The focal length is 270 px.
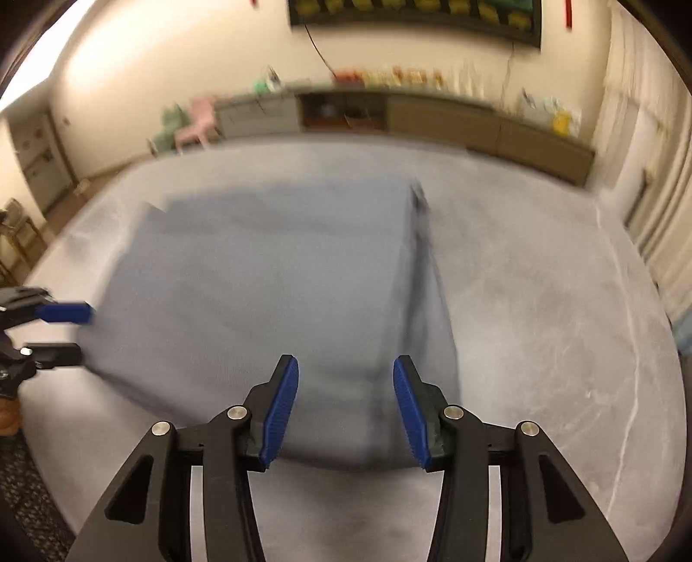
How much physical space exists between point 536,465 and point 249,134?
163.8 centimetres

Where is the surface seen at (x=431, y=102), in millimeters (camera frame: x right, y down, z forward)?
(391, -851, 950)

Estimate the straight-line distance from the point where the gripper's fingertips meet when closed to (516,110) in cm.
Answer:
137.8

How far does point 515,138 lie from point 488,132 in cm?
14.8

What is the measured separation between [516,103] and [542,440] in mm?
1391

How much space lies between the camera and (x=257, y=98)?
1080 mm

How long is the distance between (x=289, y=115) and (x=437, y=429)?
145.9 centimetres

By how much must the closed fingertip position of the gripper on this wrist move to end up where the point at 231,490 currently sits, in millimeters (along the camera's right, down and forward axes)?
(-28, 11, -83)

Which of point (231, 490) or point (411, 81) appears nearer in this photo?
point (231, 490)

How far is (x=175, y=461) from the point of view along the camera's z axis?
0.056 m

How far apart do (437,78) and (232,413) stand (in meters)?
1.334

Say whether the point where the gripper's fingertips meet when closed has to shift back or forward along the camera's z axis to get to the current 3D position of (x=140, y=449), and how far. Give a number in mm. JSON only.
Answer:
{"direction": "back", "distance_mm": 78}

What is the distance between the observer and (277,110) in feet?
3.698

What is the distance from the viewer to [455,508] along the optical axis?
42 mm

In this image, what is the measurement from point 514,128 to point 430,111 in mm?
422

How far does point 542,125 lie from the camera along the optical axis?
837 millimetres

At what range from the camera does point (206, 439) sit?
0.063m

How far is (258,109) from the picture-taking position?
1.131 metres

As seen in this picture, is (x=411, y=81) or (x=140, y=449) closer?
(x=140, y=449)

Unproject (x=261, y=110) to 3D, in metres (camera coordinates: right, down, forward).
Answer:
(-0.441, -0.954, 1.133)

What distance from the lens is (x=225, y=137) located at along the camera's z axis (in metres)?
1.294

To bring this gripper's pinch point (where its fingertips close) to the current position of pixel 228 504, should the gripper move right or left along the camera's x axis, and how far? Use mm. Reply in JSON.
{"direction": "left", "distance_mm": 28}

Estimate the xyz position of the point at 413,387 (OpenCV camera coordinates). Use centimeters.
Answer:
(2.8, 4.0, 10.2)

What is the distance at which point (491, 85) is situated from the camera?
0.802 meters
